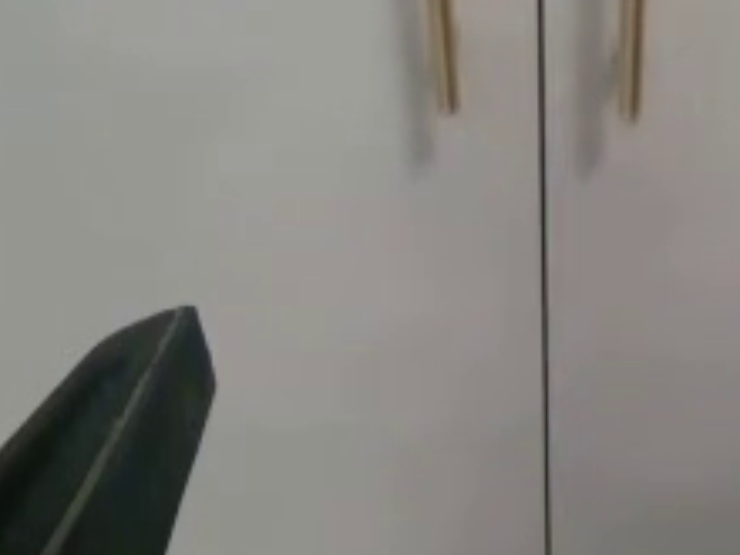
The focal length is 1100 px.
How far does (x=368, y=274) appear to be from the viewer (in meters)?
0.584

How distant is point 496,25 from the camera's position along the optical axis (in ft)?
1.593

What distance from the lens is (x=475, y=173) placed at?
1.756ft

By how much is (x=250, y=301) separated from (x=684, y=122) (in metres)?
0.250

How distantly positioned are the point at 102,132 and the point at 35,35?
0.171 ft

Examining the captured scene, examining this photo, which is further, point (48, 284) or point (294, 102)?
point (48, 284)

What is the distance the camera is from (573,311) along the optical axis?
0.576 meters

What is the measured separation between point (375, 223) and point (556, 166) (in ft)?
0.320

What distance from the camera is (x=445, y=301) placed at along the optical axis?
0.587 m

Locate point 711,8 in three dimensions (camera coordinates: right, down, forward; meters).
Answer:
(0.144, -0.113, 0.461)

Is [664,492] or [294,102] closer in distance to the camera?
[294,102]

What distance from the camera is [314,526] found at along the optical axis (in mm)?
723

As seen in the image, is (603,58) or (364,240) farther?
(364,240)

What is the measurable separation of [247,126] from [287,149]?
2.1 cm

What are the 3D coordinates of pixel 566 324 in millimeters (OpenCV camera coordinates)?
(105, 25, 582)

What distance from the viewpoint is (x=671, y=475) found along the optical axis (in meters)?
0.640

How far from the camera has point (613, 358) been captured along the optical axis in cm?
59.1

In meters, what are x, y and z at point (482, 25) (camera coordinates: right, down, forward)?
(0.050, -0.108, 0.487)

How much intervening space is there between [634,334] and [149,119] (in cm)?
26.5

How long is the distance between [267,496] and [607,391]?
0.235 meters

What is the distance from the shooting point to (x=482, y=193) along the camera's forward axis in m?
0.541
